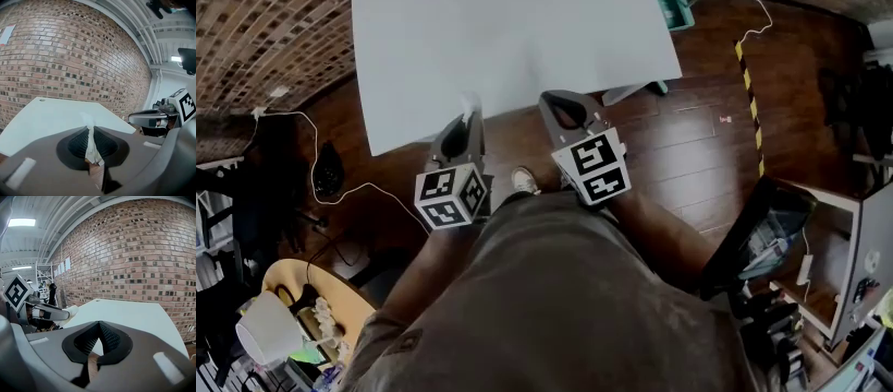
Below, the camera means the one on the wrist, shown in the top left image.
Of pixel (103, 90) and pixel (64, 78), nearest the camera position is pixel (64, 78).
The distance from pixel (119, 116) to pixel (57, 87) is 141 cm.
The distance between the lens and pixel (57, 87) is 52 cm.
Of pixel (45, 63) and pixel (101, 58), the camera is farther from pixel (101, 58).
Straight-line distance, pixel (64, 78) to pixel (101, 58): 54 cm.
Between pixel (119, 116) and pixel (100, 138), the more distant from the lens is pixel (119, 116).
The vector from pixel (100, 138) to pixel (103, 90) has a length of 81 cm.
